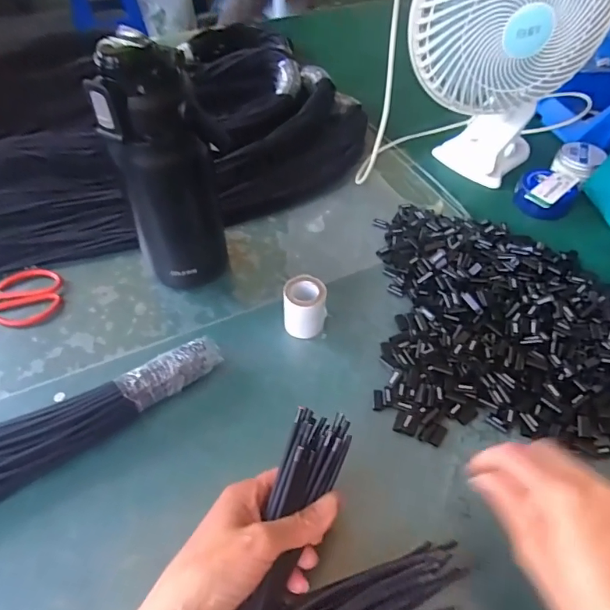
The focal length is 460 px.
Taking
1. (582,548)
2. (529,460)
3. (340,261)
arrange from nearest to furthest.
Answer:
(582,548) → (529,460) → (340,261)

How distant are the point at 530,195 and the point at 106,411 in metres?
0.549

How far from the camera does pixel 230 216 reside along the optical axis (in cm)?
59.4

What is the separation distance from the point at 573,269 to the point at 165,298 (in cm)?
46.5

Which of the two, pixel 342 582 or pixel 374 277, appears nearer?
pixel 342 582

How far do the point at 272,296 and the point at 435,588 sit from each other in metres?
0.316

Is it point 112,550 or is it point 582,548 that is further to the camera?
point 112,550

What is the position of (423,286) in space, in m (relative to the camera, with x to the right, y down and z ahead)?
(0.131, -0.020, 0.514)

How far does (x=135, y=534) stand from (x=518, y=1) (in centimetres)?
58.8

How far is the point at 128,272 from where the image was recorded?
54.2 centimetres

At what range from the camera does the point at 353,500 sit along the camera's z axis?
0.369 meters

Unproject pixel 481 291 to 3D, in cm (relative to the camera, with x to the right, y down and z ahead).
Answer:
(18.4, -1.4, 48.4)

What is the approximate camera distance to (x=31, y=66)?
766mm

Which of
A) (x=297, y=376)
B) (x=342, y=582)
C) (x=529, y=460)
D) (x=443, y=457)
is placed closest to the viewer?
(x=529, y=460)

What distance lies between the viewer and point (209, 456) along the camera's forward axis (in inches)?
15.97

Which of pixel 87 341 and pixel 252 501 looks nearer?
pixel 252 501

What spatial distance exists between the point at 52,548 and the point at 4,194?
1.446ft

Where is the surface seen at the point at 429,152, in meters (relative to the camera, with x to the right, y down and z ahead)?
(0.190, -0.234, 0.711)

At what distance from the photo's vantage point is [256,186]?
2.064 ft

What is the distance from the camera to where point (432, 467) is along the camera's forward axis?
393 mm

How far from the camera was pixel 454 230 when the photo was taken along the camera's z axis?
565mm

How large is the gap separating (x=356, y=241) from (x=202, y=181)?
207 millimetres

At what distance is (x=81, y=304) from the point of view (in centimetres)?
50.8
